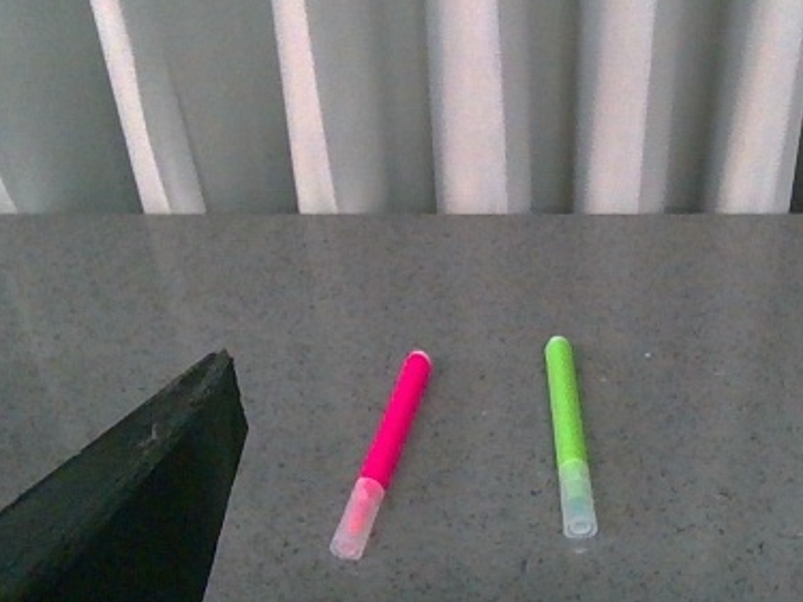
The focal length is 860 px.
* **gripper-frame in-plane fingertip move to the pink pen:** left by 7.4 cm, down by 26.4 cm
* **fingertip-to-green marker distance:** 35.8 cm
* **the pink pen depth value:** 42.0 cm
